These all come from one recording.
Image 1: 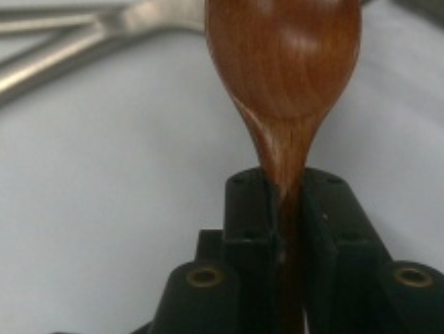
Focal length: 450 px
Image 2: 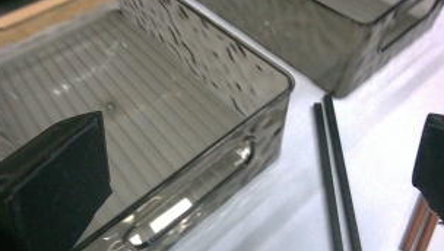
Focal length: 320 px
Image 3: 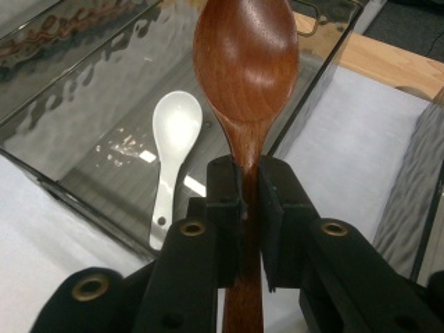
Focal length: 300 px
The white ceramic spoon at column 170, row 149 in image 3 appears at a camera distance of 9.7 inches.
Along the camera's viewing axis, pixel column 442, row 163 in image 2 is 3.0 inches out.
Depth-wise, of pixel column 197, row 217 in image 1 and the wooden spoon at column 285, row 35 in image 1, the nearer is the wooden spoon at column 285, row 35 in image 1.
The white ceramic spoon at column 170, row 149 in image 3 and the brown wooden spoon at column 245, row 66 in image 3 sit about 6.2 inches from each other.
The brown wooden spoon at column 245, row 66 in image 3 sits 3.8 inches from the camera.
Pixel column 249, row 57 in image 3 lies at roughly 3.8 inches from the camera.
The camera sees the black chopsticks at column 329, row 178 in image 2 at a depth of 8.7 inches.
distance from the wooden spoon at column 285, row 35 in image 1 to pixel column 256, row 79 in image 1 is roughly 0.4 inches
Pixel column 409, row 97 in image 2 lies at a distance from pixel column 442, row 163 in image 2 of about 8.3 inches.
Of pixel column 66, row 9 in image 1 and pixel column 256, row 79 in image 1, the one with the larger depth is pixel column 66, row 9 in image 1.
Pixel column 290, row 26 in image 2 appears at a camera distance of 10.0 inches.
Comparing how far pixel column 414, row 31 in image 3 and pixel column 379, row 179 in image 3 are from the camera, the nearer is pixel column 379, row 179 in image 3.
